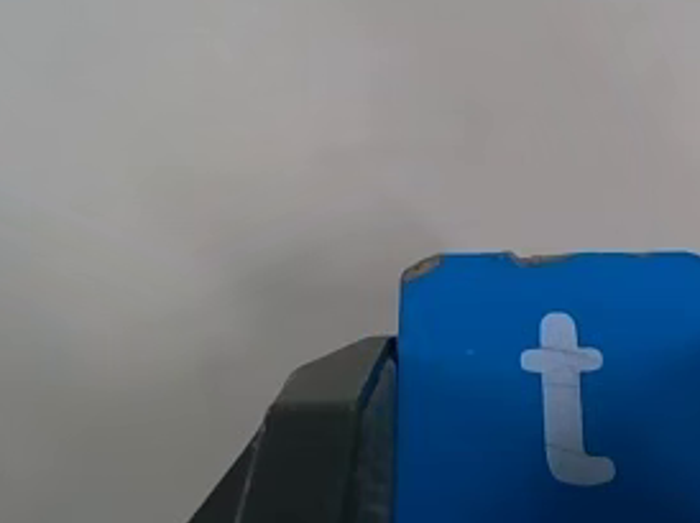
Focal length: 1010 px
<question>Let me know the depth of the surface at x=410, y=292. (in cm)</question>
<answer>About 10.0 centimeters</answer>
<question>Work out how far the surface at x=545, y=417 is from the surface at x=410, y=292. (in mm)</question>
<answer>About 19 millimeters</answer>
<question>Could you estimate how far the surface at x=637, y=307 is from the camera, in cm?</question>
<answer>About 9.5 centimeters</answer>
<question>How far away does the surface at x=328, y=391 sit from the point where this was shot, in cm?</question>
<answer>About 8.3 centimeters</answer>
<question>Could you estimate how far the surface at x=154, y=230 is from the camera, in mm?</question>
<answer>About 154 millimeters</answer>
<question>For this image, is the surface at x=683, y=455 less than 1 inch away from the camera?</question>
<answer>No</answer>
